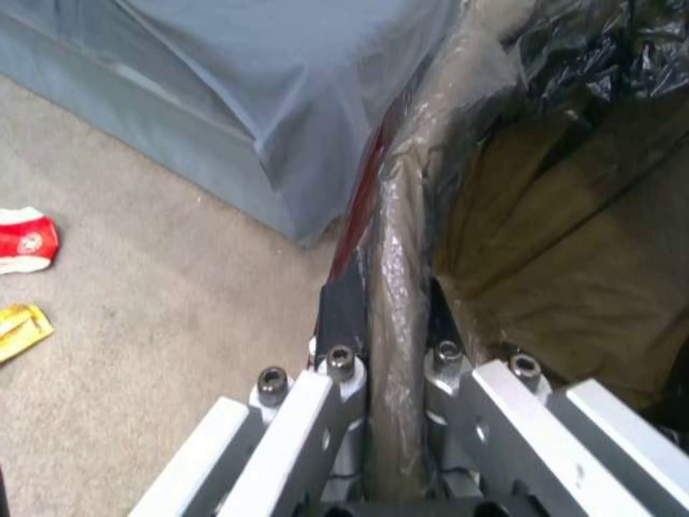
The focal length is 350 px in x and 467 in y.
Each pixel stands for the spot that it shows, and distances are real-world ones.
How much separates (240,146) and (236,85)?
0.147m

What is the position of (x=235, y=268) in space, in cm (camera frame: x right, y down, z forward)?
(-18.9, 0.8, 61.7)

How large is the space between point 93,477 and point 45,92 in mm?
759

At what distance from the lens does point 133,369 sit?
0.510 meters

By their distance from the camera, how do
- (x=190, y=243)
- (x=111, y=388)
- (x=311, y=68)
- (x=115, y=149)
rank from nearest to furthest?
(x=311, y=68) < (x=111, y=388) < (x=190, y=243) < (x=115, y=149)

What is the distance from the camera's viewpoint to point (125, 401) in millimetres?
484

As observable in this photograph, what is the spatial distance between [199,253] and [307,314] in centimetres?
22.0

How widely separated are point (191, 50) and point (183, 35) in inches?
0.67

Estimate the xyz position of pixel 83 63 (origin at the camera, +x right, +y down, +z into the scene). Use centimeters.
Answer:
(-49.7, -28.8, 66.6)

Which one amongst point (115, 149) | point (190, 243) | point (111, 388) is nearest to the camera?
point (111, 388)

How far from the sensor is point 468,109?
123 millimetres

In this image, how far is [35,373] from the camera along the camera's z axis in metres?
0.494

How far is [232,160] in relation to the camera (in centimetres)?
60.4

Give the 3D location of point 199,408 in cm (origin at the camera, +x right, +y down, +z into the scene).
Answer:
(-19.8, 15.1, 48.6)

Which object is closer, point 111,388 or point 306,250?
point 111,388

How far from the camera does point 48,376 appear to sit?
1.618 ft

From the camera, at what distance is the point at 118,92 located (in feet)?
2.175

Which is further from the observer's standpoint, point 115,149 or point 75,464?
point 115,149

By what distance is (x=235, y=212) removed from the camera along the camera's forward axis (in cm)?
68.9

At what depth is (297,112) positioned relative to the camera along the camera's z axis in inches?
16.16

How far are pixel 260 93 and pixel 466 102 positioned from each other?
1.126 ft

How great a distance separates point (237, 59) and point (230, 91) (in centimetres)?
2.9

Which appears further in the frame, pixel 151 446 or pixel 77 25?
pixel 77 25
